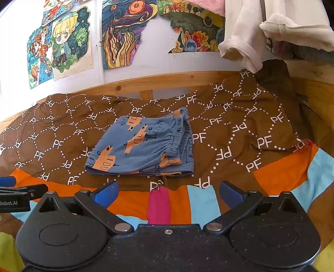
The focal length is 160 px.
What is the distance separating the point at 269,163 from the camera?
0.237 m

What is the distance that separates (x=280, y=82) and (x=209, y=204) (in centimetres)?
39.8

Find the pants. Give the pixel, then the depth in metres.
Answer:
(144, 146), 0.320 metres

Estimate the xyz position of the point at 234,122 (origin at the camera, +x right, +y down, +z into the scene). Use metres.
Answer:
(0.150, -0.051, 0.334)

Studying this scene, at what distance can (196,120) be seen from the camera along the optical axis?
0.402 meters

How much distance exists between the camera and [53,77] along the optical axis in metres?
0.607

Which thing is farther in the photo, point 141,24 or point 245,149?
point 141,24

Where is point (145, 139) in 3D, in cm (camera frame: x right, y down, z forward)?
(-5.1, -1.2, 33.6)

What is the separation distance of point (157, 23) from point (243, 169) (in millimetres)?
634

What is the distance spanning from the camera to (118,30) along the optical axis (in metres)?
0.521

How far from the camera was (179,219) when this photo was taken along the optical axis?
0.657 ft

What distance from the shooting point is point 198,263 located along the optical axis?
3.8cm

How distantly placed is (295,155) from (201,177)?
0.613 ft

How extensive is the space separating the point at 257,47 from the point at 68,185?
0.548 meters

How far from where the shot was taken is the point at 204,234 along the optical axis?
0.171 ft

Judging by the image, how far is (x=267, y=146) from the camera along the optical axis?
261 mm

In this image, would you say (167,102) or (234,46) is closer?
(234,46)

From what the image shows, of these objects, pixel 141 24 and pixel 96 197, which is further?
pixel 141 24
